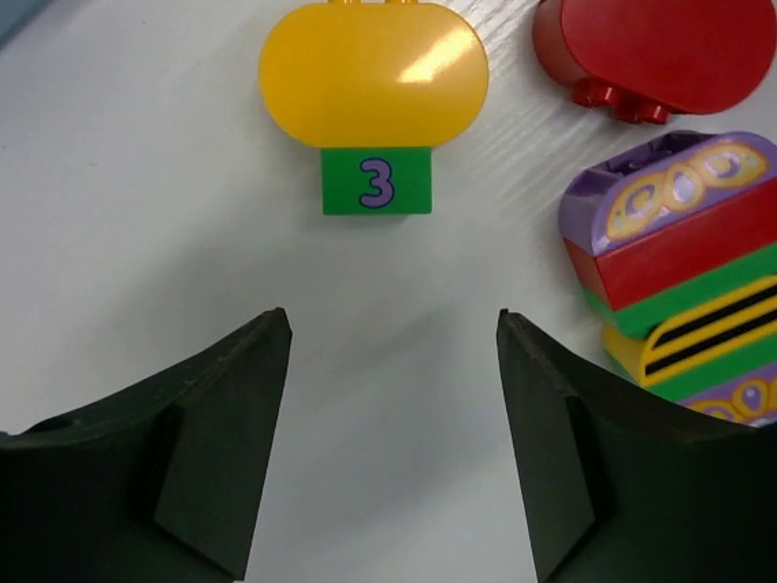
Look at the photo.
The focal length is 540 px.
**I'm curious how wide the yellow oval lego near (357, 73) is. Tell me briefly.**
The yellow oval lego near (357, 73) is roughly 4 cm across.

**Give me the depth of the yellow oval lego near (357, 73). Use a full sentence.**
Relative to the camera, the yellow oval lego near (357, 73) sits at a depth of 15 cm.

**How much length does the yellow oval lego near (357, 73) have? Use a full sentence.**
The maximum extent of the yellow oval lego near (357, 73) is roughly 6 cm.

